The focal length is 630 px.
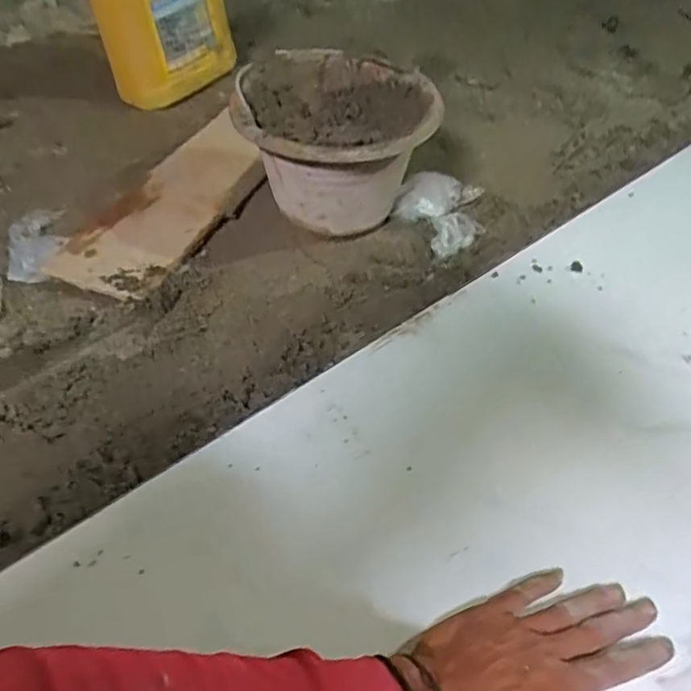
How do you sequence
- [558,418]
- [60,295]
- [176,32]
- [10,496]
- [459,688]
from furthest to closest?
1. [176,32]
2. [60,295]
3. [558,418]
4. [10,496]
5. [459,688]

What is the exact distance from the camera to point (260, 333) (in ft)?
2.284

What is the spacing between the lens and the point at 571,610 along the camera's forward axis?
440 mm

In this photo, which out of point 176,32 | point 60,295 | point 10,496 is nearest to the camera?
point 10,496

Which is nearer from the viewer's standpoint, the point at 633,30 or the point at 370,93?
the point at 370,93

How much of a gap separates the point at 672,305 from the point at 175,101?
89.3cm

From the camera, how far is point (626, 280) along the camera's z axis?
2.410 ft

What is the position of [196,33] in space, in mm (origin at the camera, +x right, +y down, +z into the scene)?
(-248, -522, 1045)

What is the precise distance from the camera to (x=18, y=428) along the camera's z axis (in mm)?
574

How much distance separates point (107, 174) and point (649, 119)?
0.956 m

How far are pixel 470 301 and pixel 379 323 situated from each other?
10.9cm

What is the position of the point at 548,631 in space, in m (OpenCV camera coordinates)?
(0.138, 0.194, 0.424)

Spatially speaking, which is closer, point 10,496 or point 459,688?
point 459,688

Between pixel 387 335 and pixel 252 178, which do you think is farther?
pixel 252 178

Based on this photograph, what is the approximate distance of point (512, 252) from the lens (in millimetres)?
774

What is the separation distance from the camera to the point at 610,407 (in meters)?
0.592

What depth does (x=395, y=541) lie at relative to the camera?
0.482m

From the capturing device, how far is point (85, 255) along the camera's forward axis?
769 millimetres

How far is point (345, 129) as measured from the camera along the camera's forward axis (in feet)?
2.183

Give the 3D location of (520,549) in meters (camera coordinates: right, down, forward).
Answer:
(0.136, 0.158, 0.484)

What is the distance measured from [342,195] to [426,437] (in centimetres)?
33.3

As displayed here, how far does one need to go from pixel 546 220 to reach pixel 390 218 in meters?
0.210

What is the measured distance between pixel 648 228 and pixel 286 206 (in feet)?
1.575
